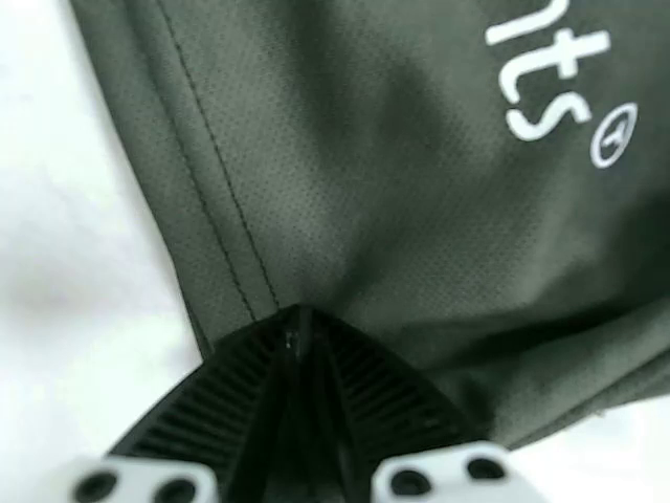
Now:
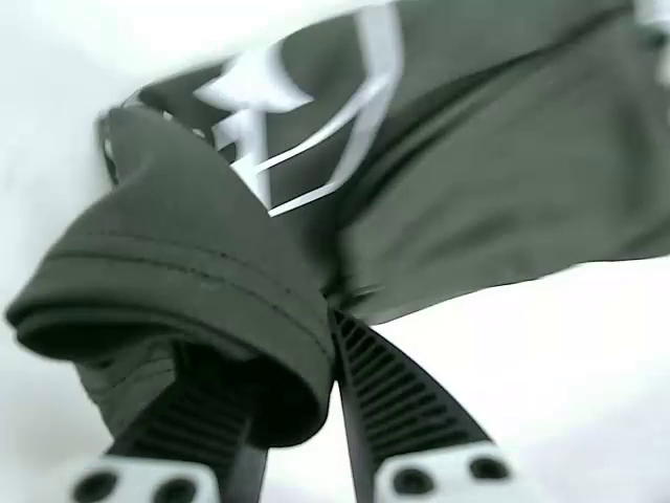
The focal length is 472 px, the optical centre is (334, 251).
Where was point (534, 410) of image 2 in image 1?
out of view
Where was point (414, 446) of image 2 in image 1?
on the gripper
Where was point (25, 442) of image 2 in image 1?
out of view
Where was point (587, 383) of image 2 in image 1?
out of view
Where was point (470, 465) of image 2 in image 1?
on the gripper
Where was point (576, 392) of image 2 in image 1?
out of view
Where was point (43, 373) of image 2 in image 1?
[32, 426]
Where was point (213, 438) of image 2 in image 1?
on the gripper
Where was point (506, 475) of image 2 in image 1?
on the gripper
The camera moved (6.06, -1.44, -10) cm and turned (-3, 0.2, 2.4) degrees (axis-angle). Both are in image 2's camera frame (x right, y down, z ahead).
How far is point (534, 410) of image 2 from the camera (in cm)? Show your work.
Same point in image 1: out of view, so can't triangulate
Depth ≈ 24.7 cm
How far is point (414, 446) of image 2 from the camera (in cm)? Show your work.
Same point in image 1: it moves with the camera, so can't triangulate
Depth ≈ 8.2 cm
